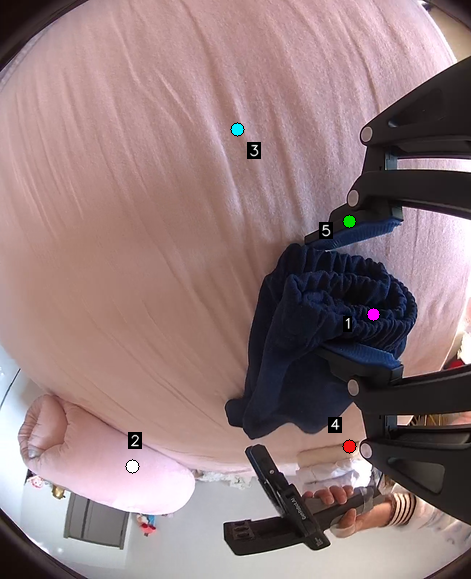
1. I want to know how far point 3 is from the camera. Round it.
Approx. 9 cm.
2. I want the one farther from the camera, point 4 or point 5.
Point 4.
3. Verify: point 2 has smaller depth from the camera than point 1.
No.
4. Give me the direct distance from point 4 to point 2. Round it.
Approx. 74 cm.
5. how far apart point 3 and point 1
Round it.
Approx. 12 cm.
